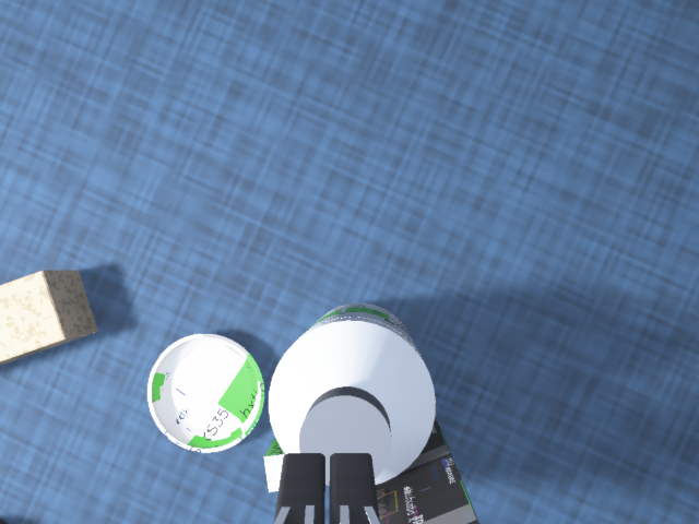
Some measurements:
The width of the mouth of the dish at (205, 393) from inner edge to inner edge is 6.7 centimeters.
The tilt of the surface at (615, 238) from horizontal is 0°.
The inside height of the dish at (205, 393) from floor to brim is 1.1 centimeters.
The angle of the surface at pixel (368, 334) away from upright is 35°.
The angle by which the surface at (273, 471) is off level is 1°.
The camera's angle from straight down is 3°.
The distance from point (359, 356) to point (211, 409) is 16.4 centimeters.
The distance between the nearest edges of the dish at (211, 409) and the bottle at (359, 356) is 2.4 centimeters.
